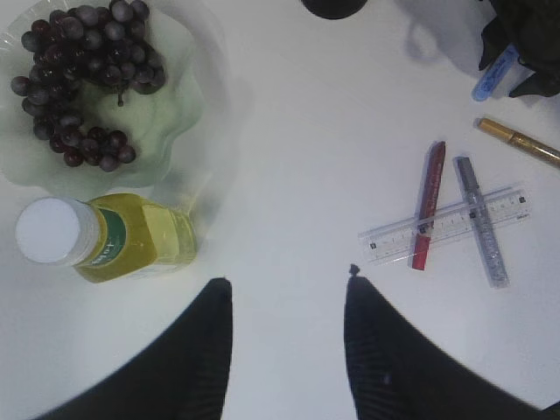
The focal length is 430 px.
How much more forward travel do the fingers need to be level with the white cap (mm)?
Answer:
120 mm
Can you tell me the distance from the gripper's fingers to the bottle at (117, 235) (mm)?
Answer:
200 mm
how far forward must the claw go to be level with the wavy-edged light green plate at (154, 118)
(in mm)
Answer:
364 mm
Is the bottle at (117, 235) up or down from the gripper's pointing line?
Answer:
down
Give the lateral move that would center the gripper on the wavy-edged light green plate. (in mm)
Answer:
141 mm to the left
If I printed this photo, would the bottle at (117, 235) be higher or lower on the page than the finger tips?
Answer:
higher
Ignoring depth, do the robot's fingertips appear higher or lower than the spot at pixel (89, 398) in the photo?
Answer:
higher
